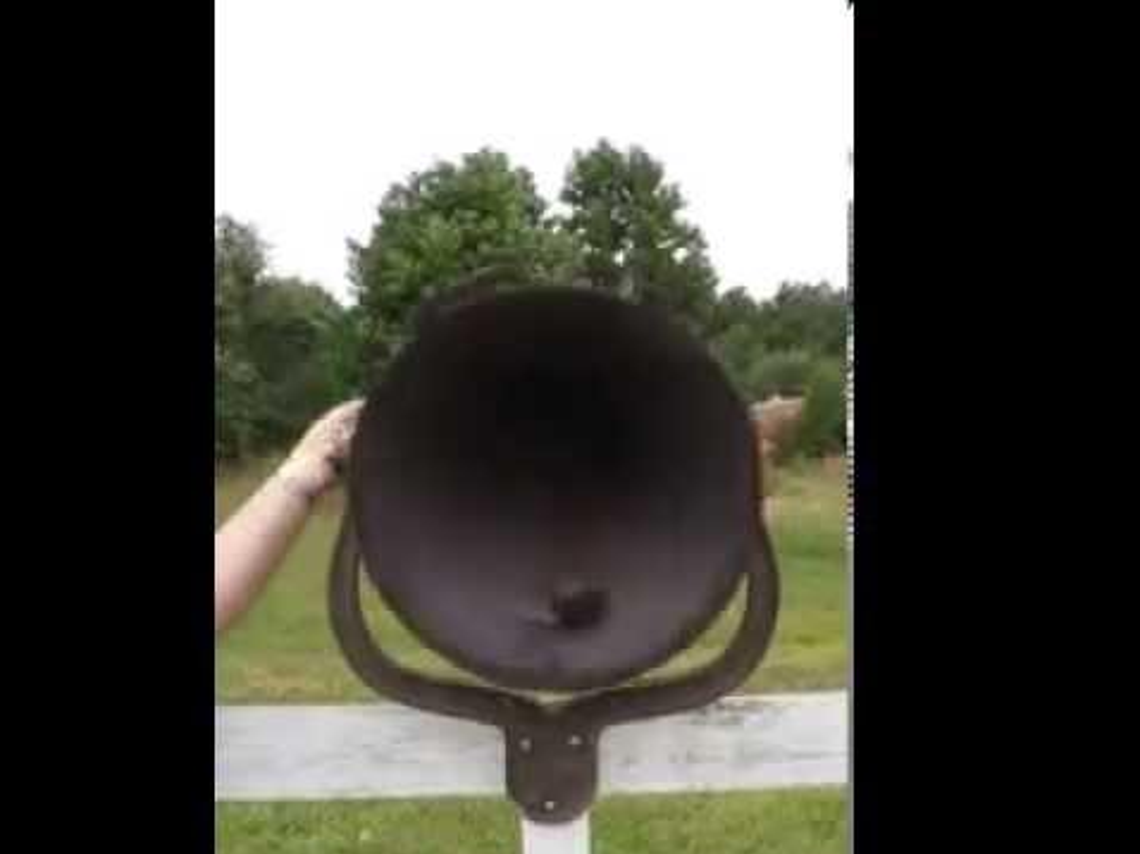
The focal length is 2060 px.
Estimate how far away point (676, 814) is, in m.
3.473
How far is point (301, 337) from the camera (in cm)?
306.2
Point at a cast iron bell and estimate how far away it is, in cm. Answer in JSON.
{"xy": [554, 525], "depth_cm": 267.9}
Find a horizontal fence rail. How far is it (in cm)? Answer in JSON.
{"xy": [480, 750], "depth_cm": 285.5}
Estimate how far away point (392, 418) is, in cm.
261.7
